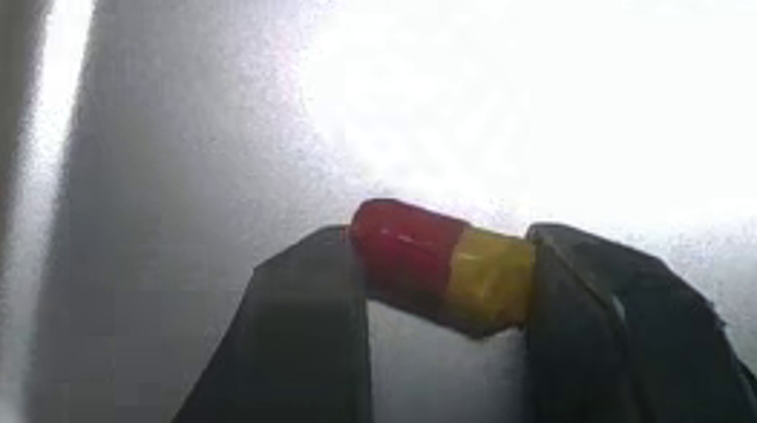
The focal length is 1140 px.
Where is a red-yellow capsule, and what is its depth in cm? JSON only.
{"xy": [424, 254], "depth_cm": 9.5}
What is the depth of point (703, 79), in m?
0.106
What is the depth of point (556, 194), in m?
0.104
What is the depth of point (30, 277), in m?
0.102
